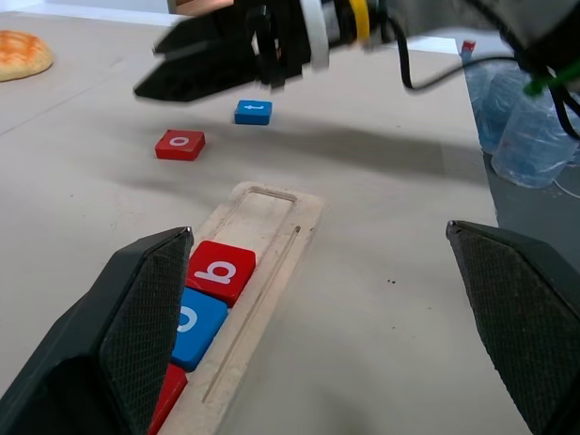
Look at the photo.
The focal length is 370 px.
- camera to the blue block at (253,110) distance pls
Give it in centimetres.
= 33.0
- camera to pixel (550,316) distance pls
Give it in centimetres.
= 6.4
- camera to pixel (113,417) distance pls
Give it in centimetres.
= 6.2
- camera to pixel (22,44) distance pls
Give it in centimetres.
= 41.7
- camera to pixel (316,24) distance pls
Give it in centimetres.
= 20.3
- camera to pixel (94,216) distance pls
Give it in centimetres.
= 22.5
